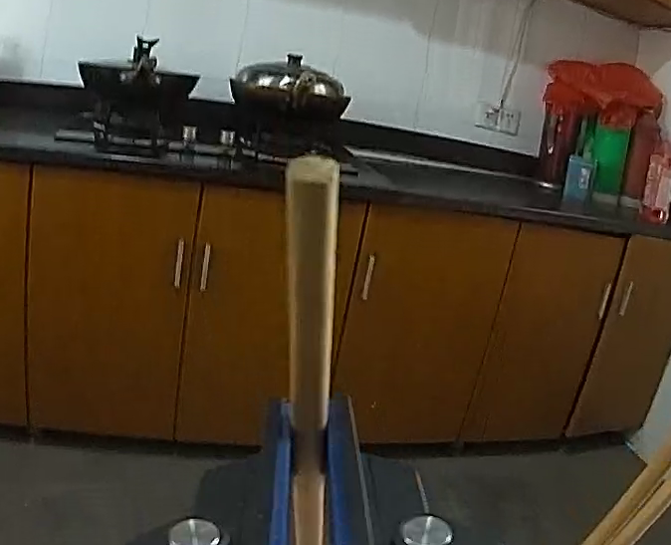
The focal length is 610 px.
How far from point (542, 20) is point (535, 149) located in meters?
0.456

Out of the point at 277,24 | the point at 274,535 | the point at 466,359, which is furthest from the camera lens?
the point at 277,24

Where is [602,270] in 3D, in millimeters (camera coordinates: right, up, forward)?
(742, 5, 1588)

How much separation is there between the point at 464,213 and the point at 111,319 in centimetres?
85.0

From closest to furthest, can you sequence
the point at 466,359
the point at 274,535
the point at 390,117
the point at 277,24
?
the point at 274,535, the point at 466,359, the point at 277,24, the point at 390,117

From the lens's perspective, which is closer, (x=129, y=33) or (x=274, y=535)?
(x=274, y=535)

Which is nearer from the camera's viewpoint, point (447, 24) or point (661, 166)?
point (661, 166)

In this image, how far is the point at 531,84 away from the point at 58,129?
1.500 metres

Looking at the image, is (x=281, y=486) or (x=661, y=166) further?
(x=661, y=166)

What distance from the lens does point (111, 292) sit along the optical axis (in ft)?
4.186

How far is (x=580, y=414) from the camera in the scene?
1750 millimetres

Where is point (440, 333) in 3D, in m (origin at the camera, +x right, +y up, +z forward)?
(0.264, -0.152, 1.520)

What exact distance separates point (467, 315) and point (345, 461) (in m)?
1.461

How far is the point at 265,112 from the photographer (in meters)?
1.465

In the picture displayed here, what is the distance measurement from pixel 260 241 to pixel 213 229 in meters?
0.106

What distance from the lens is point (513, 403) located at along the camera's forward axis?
1662 mm

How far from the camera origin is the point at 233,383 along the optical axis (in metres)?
1.426

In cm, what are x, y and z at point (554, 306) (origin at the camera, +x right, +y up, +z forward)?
(59.1, -9.1, 158.2)

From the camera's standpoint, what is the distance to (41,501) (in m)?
1.185

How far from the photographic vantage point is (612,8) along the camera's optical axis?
1832 mm

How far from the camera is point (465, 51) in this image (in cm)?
186.3

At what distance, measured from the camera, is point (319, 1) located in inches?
67.16

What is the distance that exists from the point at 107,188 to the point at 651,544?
5.408 ft
